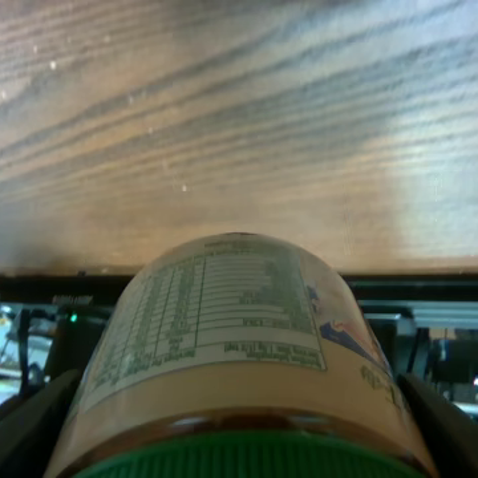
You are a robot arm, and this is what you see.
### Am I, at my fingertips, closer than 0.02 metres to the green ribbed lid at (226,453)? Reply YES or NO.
NO

